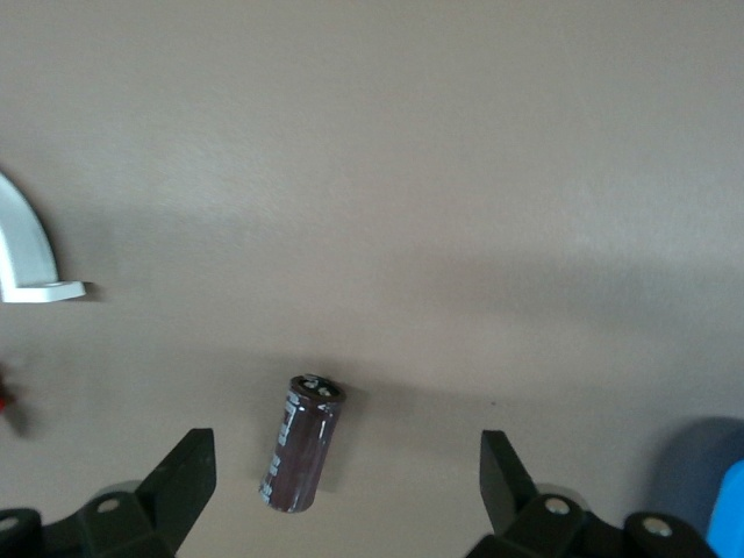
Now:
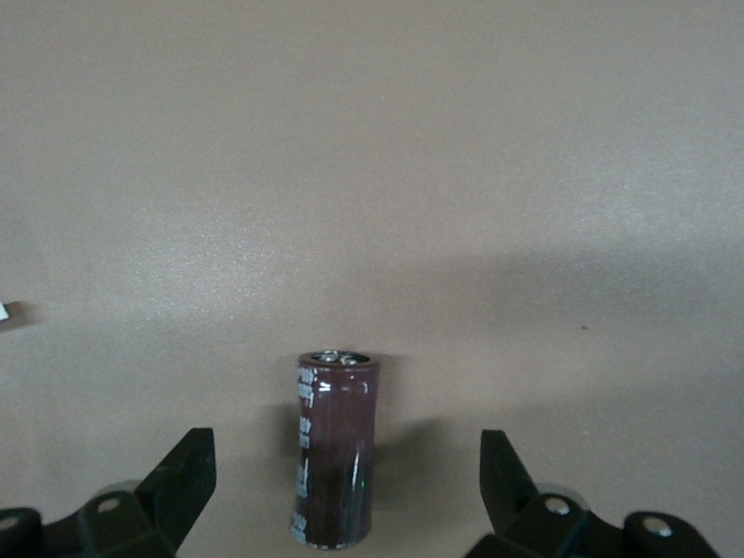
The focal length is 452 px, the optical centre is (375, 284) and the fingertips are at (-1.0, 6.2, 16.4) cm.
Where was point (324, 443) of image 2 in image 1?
[294, 446]
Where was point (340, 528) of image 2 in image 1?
[293, 500]
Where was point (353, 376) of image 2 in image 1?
[324, 407]
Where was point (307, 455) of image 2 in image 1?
[281, 449]
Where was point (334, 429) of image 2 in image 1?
[303, 439]
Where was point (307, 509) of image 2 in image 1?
[274, 483]
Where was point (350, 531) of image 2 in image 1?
[298, 504]
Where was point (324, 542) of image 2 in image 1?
[281, 506]
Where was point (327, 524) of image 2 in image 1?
[285, 497]
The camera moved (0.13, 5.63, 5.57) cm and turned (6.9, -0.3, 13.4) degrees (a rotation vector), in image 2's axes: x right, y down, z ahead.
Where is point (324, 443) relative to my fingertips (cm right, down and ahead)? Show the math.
In image 1: (294, 446)
Lens distortion: small
Corrected for the turn = (294, 446) rotated by (-6.9, 0.3, -13.4) degrees = (340, 525)
Parallax in y = 525 − 443 = 82 px
Pixels from centre = 525 − 284 = 241 px
Depth = (focal length × move down − pixels from centre × move ahead) ÷ parallax = (452 × 5.63 − 241 × 5.57) ÷ 82 = (2544.76 − 1342.37) ÷ 82 = 1202.39 ÷ 82 = 14.7 cm
Right of the camera = (x − centre x) × depth ÷ focal length = (324 − 375) × 14.7 ÷ 452 = -1.7 cm
Down from the camera = (y − centre y) × depth ÷ focal length = (443 − 284) × 14.7 ÷ 452 = 5.2 cm
From the fingertips = (right, down, depth) − fingertips = (-1.7, 5.2, 14.7) − (-1.0, 6.2, 16.4) = (-0.7, -1.0, -1.7) cm
Between the fingers? maybe
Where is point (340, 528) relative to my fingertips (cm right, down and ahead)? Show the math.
In image 1: (293, 500)
Lens distortion: small
Corrected for the turn = (293, 500) rotated by (-6.9, 0.3, -13.4) degrees = (352, 585)
Parallax in y = 585 − 528 = 57 px
Pixels from centre = 585 − 284 = 301 px
Depth = (focal length × move down − pixels from centre × move ahead) ÷ parallax = (452 × 5.63 − 301 × 5.57) ÷ 57 = (2544.76 − 1676.57) ÷ 57 = 868.19 ÷ 57 = 15.2 cm
Right of the camera = (x − centre x) × depth ÷ focal length = (340 − 375) × 15.2 ÷ 452 = -1.2 cm
Down from the camera = (y − centre y) × depth ÷ focal length = (528 − 284) × 15.2 ÷ 452 = 8.2 cm
From the fingertips = (right, down, depth) − fingertips = (-1.2, 8.2, 15.2) − (-1.0, 6.2, 16.4) = (-0.2, 2.0, -1.2) cm
Between the fingers? no
